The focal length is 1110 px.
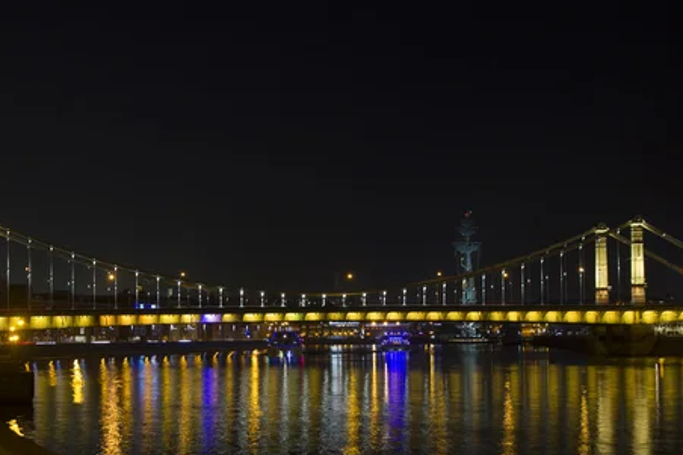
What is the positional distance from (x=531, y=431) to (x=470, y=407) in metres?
12.8

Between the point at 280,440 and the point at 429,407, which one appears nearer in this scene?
the point at 280,440

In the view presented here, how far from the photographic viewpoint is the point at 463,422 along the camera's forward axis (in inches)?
2031

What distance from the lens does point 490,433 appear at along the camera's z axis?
46.7 m

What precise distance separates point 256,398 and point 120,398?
816 centimetres

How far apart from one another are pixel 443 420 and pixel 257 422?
28.7 feet

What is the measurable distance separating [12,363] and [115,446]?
26.0m

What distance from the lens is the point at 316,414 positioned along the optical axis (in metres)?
55.2

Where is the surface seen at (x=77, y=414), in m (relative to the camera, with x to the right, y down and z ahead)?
(-13.01, 9.25, 54.38)

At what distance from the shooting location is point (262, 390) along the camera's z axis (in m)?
74.9

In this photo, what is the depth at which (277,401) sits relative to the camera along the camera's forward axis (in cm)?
6439

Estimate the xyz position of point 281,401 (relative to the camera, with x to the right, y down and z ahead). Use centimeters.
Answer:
(-346, 1008, 6434)

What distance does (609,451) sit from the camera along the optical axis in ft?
134

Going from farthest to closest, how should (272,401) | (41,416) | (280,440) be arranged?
(272,401) → (41,416) → (280,440)

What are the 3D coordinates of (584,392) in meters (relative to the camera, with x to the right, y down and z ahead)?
(15.80, 10.75, 73.16)

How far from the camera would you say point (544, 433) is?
47.2m

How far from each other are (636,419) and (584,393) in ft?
59.3

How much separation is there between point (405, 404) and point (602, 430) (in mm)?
15926

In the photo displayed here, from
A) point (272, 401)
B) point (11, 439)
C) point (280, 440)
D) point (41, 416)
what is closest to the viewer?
point (11, 439)

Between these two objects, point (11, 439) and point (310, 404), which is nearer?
point (11, 439)

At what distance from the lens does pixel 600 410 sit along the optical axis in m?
58.9

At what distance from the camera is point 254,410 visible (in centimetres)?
5756

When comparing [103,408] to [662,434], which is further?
[103,408]
